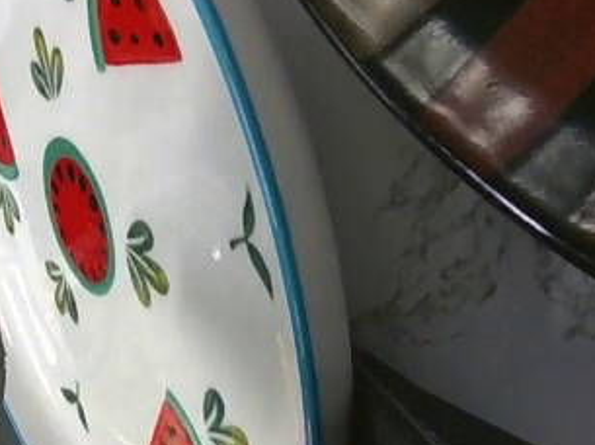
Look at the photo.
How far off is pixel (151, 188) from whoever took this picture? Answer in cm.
17 cm
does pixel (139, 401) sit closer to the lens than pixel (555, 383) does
No
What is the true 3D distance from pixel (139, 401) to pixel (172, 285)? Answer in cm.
4 cm
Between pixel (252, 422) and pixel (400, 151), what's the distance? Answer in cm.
6 cm
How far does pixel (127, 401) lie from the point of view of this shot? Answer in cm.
20 cm
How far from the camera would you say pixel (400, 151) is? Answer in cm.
13 cm
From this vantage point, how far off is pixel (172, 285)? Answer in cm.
17 cm
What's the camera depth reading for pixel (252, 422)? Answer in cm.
15 cm
